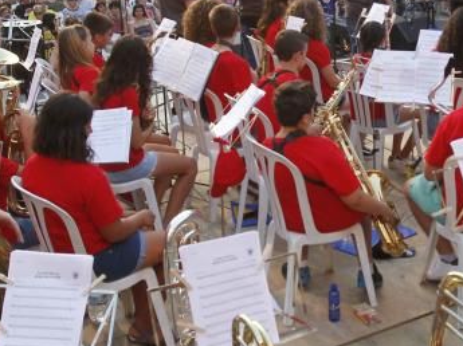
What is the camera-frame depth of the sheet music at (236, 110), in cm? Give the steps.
Opposite edges: (259, 87), (215, 140)
Actual span parallel to the image plane ~ 35.0 cm
Span in pixels = sqrt((259 - 215)**2 + (140 - 87)**2) = 69 px
Focal length ~ 750 px
Depth = focal length * actual span / span in pixels = 750 * 35.0 / 69 = 380.4 cm
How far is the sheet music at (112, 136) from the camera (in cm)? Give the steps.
Opposite edges: (110, 108), (110, 164)
Actual span parallel to the image plane ~ 29.1 cm
Span in pixels = 164 - 108 = 56 px
Depth = focal length * actual span / span in pixels = 750 * 29.1 / 56 = 389.7 cm
